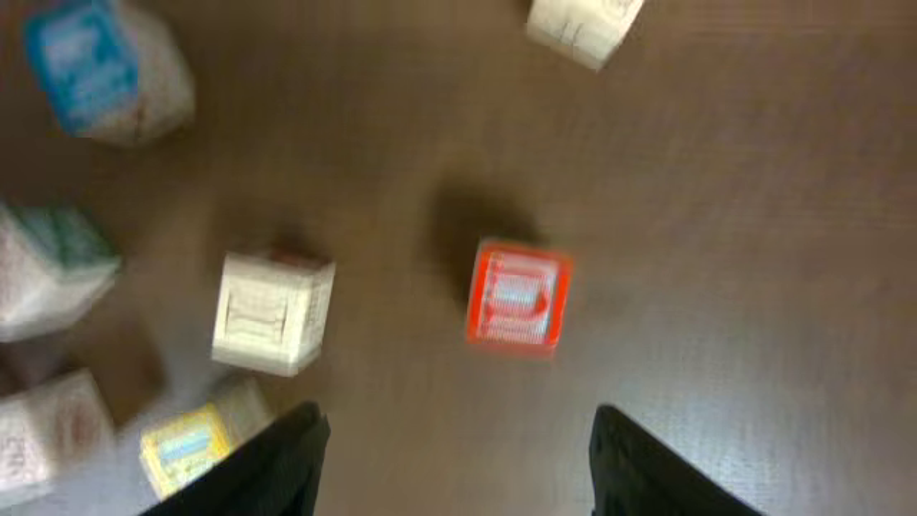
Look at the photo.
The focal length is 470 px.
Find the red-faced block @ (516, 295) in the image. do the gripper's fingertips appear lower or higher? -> lower
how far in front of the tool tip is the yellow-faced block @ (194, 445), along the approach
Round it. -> approx. 5 centimeters
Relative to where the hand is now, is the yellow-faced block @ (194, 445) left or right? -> left
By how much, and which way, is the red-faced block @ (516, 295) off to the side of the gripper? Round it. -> right by 2 centimeters
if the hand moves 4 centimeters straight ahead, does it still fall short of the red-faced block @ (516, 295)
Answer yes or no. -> yes
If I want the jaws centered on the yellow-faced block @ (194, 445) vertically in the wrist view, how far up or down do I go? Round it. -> down by 6 centimeters
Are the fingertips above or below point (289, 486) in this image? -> above
